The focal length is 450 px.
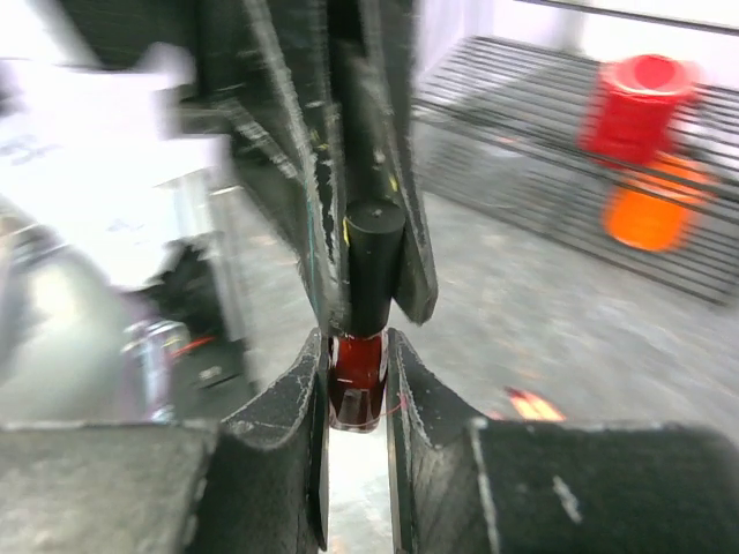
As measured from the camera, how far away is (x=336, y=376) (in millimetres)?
128

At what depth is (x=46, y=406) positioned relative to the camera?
0.586 meters

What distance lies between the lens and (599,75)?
77.4 centimetres

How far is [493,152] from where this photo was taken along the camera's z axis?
712 millimetres

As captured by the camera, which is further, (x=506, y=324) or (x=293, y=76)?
(x=506, y=324)

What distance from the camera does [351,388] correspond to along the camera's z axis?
0.421ft

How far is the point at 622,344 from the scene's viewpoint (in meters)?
0.515

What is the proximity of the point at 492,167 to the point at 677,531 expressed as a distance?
0.712 metres

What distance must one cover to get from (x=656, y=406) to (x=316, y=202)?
0.509 meters

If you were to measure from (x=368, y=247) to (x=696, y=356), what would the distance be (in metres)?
0.541

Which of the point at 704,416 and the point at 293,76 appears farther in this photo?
the point at 704,416

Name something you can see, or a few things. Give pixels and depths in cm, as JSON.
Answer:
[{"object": "small dark red polish bottle", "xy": [356, 379], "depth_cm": 12.7}]

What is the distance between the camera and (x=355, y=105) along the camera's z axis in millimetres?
114

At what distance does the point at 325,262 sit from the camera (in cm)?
10.9

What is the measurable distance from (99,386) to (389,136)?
2.033 ft

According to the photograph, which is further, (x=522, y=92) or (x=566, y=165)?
(x=522, y=92)

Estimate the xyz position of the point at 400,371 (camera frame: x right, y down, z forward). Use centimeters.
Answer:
(0.8, 2.3, 11.2)

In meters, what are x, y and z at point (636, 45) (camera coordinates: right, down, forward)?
(0.468, -0.404, 0.776)
